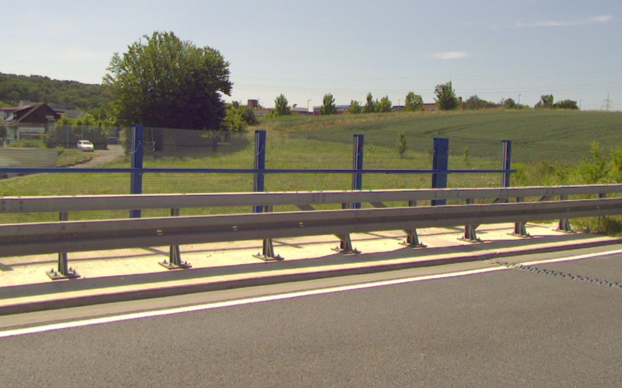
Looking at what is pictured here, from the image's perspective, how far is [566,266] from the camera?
855cm

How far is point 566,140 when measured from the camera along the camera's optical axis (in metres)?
70.1

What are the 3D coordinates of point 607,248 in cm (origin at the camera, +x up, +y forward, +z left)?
(-78, 1004, -440)

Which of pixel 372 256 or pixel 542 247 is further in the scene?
pixel 542 247

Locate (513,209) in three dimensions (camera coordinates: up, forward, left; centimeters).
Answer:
(-22, 1059, -325)

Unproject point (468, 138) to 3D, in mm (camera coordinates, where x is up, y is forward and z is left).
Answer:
(6346, 73464, -17884)

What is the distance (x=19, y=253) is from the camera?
650cm

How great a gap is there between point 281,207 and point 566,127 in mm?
78125

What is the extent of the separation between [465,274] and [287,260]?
2.15 m

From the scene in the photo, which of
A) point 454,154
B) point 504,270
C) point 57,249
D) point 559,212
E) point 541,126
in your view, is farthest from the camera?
point 541,126

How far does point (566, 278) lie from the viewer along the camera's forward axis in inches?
301

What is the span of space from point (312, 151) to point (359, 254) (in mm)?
64160

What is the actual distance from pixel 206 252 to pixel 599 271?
4854 millimetres

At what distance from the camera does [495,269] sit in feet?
27.1

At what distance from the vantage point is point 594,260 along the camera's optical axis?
8978 millimetres

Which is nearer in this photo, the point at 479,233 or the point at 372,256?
the point at 372,256

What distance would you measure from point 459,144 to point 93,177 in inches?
1597

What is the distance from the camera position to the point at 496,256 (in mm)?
9062

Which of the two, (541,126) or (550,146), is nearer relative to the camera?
(550,146)

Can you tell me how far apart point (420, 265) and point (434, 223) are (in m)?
3.01

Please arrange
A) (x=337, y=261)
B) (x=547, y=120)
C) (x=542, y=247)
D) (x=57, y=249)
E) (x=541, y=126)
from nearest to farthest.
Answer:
(x=57, y=249) < (x=337, y=261) < (x=542, y=247) < (x=541, y=126) < (x=547, y=120)

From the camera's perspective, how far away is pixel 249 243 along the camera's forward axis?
26.9ft

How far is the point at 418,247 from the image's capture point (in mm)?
8827
